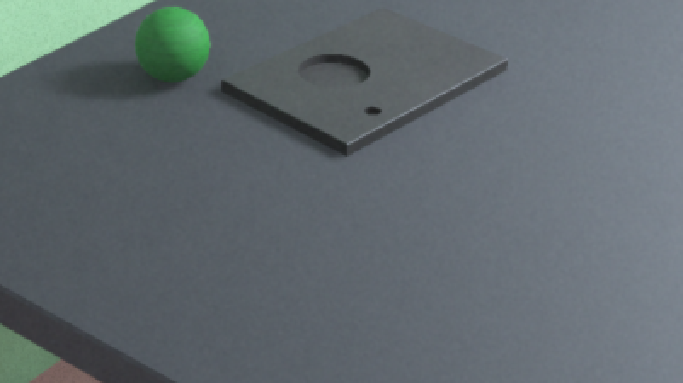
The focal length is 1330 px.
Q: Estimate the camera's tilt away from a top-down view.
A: 57°
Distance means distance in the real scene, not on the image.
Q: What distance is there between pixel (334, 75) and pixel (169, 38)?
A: 12.6 cm
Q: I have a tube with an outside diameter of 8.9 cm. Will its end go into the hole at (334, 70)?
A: no
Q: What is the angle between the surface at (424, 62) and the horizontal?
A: 0°
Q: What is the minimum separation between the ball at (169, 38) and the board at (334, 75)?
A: 1.7 cm
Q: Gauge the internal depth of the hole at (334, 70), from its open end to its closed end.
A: 0.7 cm
